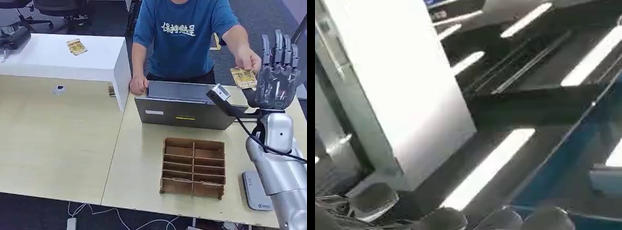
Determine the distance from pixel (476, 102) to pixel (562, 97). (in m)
0.90
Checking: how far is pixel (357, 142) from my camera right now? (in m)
3.79
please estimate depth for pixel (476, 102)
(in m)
4.31
